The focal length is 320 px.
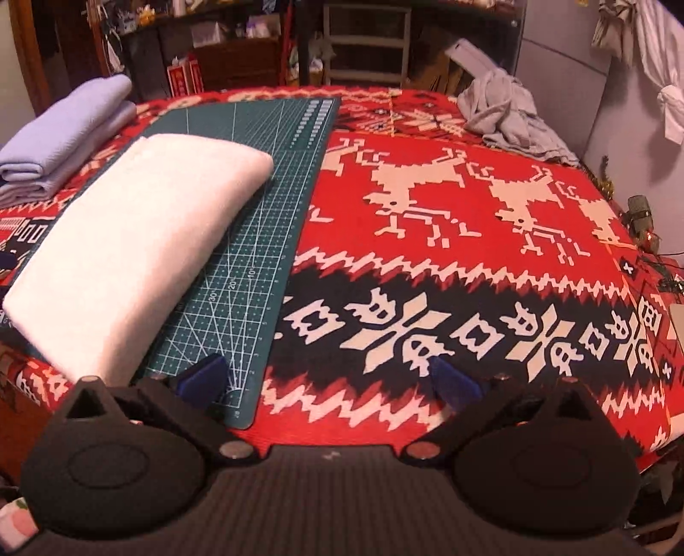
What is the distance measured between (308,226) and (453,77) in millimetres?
1389

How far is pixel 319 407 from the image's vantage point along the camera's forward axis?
0.144m

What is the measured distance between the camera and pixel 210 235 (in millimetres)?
192

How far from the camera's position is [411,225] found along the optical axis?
22.7 cm

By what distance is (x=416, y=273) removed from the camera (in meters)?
0.197

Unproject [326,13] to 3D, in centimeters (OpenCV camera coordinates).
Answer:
(-1.7, -139.0, 122.4)

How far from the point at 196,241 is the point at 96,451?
156 mm

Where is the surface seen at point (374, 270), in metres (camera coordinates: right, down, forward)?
(0.028, -0.006, 0.199)

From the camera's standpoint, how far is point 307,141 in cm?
31.8

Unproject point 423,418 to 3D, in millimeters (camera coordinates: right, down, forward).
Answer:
(45, 66, 138)

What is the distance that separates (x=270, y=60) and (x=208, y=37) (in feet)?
1.361

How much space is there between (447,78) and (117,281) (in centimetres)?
150.8

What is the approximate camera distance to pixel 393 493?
0.139 feet

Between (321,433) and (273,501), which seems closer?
(273,501)

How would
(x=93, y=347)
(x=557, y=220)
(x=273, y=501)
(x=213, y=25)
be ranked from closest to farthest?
(x=273, y=501) → (x=93, y=347) → (x=557, y=220) → (x=213, y=25)

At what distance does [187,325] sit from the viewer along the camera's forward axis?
173 mm

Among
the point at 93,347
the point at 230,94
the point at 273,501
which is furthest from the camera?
the point at 230,94

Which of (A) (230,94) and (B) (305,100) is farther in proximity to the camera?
(A) (230,94)

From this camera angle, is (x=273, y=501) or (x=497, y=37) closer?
(x=273, y=501)

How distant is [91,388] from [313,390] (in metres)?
0.105

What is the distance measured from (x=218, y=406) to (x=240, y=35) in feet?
5.972

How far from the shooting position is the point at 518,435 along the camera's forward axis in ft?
0.168

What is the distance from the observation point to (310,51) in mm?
1208
